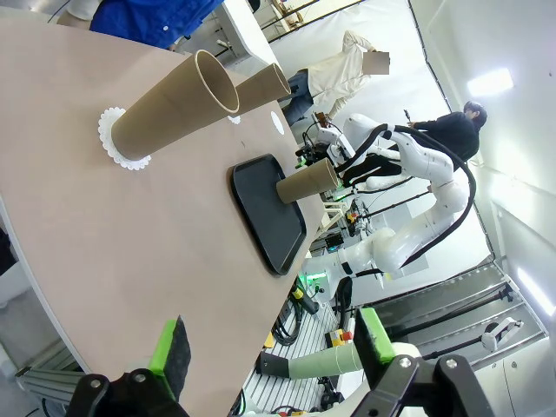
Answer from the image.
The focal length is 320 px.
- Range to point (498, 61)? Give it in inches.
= 87.7
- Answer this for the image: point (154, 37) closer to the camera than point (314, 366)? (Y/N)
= Y
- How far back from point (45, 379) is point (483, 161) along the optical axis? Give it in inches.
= 119.6
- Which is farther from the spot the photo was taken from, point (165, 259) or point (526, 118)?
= point (526, 118)
